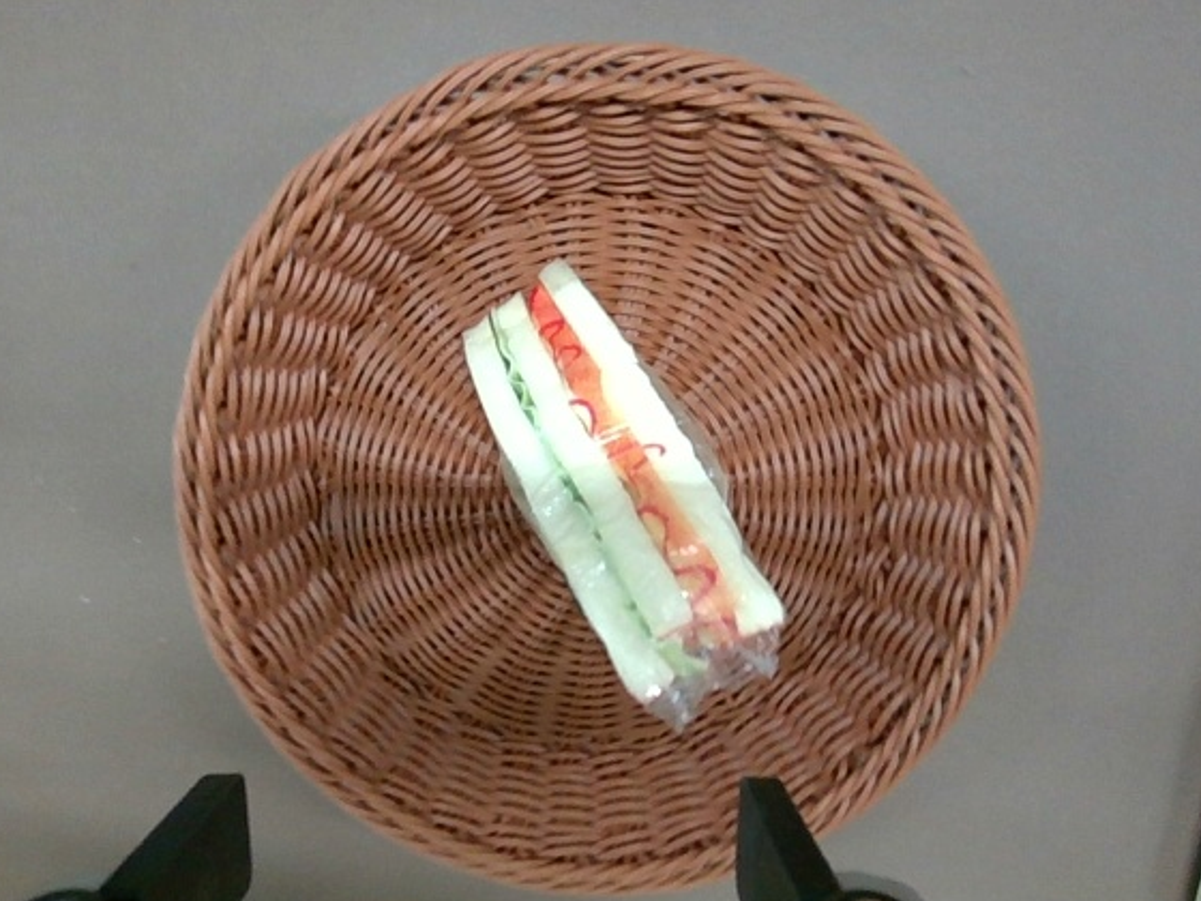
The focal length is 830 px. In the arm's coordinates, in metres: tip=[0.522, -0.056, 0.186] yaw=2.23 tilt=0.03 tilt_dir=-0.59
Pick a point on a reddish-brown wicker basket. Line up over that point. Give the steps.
Reddish-brown wicker basket: at (796, 282)
Going straight down, the gripper lands at: (541, 582)
Gap right in the picture ≈ 0.097 m
Gap up in the picture ≈ 0.113 m
Picture right, in the arm's axes = (cos(yaw), sin(yaw)) = (cos(2.23), sin(2.23)) = (-0.612, 0.790)
Picture up, in the arm's axes = (-sin(yaw), cos(yaw)) = (-0.790, -0.612)
Move = gap right × picture right + gap up × picture up = 0.097 × (-0.612, 0.790) + 0.113 × (-0.790, -0.612) = (-0.149, 0.007) m
New position = tip + move = (0.522, -0.056) + (-0.149, 0.007) = (0.373, -0.049) m
Distance to move = √((-0.149)² + 0.007²) = 0.149 m
Lined up to begin with (within 0.02 m)? 0.149 ≥ 0.02, so no
